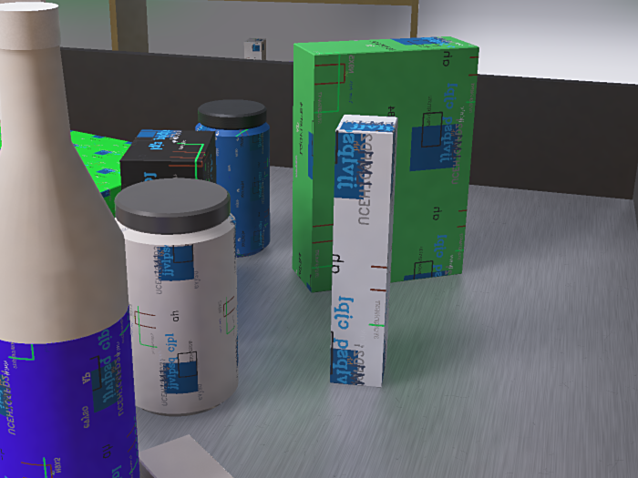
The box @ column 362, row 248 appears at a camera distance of 661 millimeters.
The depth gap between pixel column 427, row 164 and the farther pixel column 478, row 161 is 458 millimeters.
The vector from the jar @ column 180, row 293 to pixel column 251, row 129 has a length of 304 millimeters.
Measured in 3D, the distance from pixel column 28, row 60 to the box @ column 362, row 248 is 306 millimeters.
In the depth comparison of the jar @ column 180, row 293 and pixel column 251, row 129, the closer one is the jar @ column 180, row 293.
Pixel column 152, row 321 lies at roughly 626 millimeters from the camera.
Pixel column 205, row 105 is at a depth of 909 millimeters.
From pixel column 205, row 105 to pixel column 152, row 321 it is 339 millimeters.
